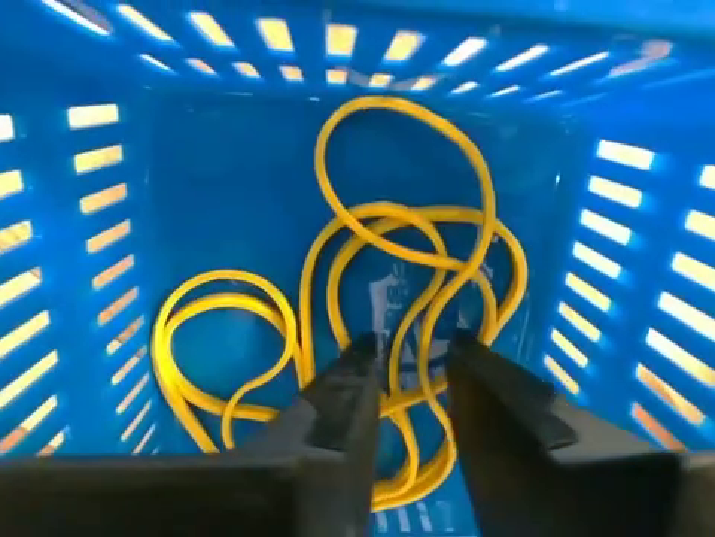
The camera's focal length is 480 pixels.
The z-distance from the camera to the blue basket at 21,224 is 6.8 cm.
The z-distance from the camera to the spot at pixel 399,118 is 9.6 cm.
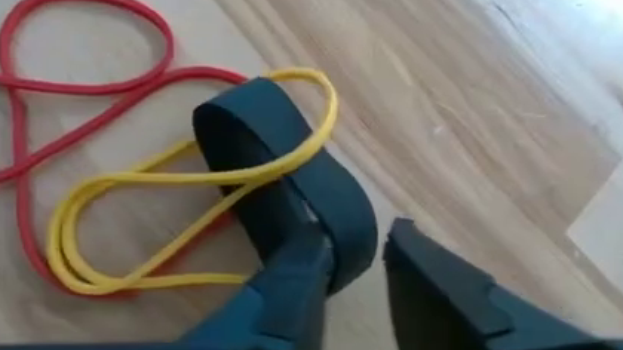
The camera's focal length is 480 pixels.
The z-distance from the camera to the spot at pixel 537,11 is 15.1 cm.
The z-distance from the camera to the spot at pixel 322,147 is 12.0 cm.
